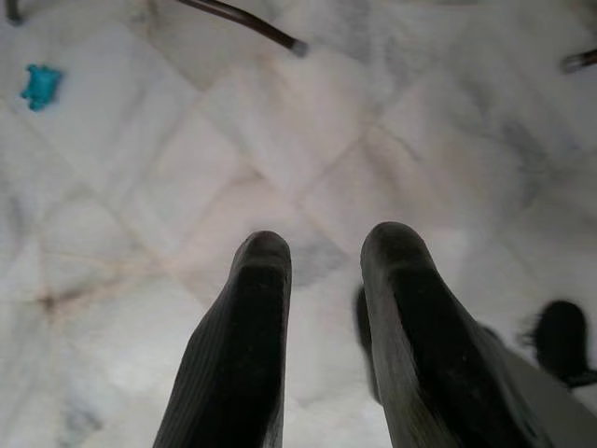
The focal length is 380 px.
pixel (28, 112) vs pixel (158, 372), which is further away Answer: Pixel (28, 112).
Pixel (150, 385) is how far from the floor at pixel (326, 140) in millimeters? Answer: Around 546 mm, point to point.
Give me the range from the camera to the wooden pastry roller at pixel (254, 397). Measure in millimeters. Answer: This photo doesn't show any wooden pastry roller.
